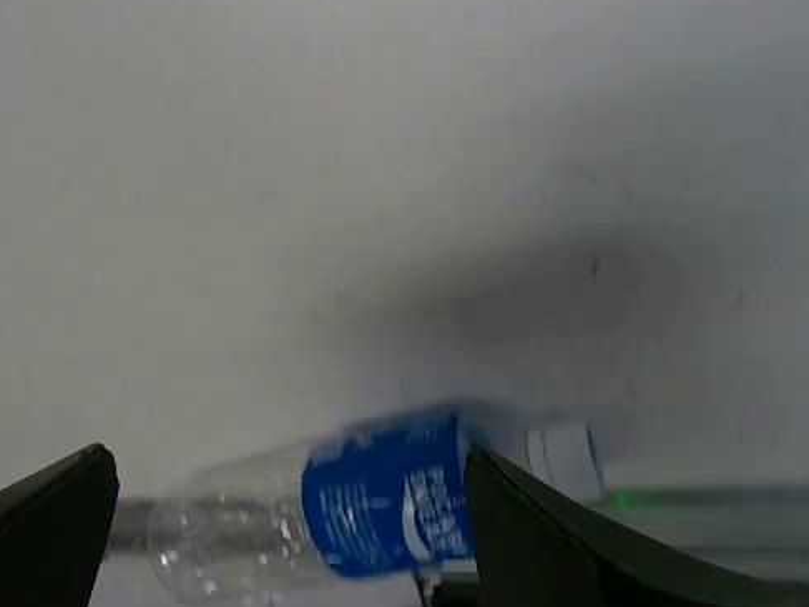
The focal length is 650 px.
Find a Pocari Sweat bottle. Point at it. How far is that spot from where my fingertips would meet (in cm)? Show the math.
Where the fingertips would meet: pixel (290, 460), depth: about 14.9 cm
Pocari Sweat bottle: pixel (362, 501), depth: about 25.4 cm
Ahead = object depth - fingertip depth = 25.4 - 14.9 = 10.5 cm
Right of the fingertips: about 2.4 cm
Down from the fingertips: about 2.8 cm
Straight-line distance = sqrt(ahead^2 + right^2 + down^2) = sqrt(10.5^2 + 2.4^2 + 2.8^2) = 11.1 cm
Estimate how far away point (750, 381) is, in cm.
24.2
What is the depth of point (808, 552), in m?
0.28
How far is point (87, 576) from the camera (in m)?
0.13
